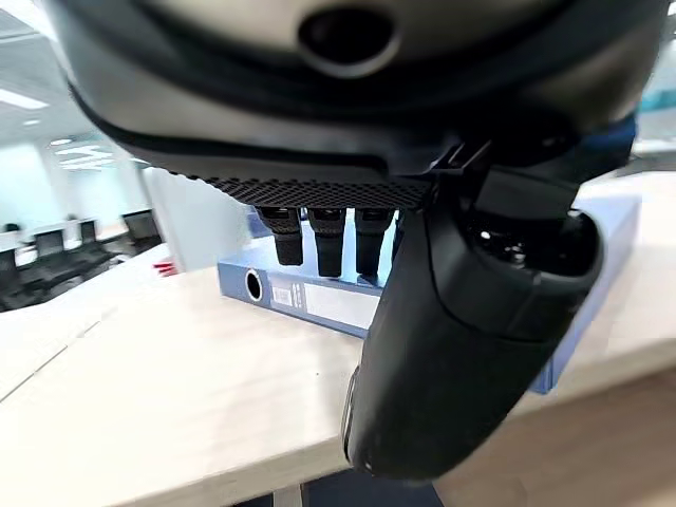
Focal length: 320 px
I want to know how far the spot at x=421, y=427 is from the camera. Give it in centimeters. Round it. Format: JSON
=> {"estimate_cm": 7}
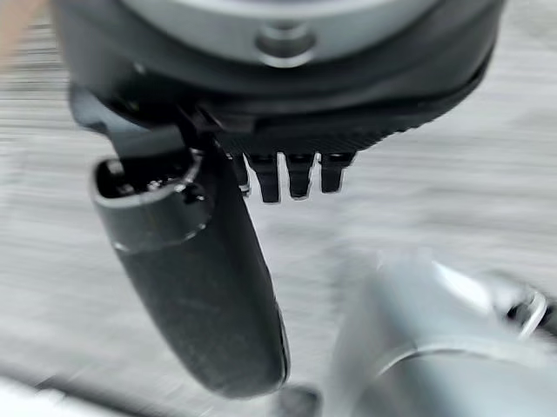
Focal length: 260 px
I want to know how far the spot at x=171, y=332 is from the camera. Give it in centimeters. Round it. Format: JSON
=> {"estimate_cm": 7}
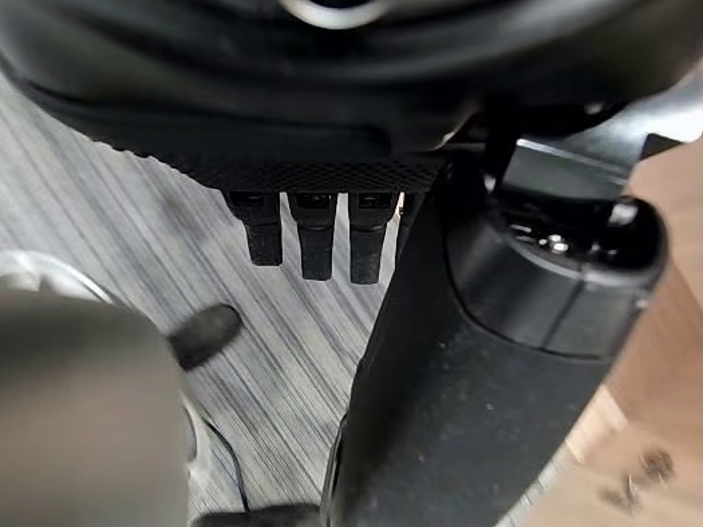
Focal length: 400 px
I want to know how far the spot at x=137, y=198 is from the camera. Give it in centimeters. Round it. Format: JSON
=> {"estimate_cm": 52}
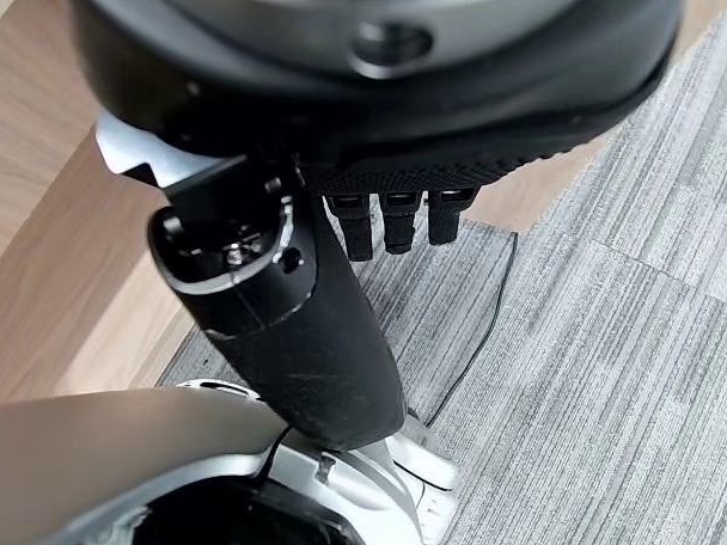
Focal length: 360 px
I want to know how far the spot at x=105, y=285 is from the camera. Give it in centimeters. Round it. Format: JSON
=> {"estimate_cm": 46}
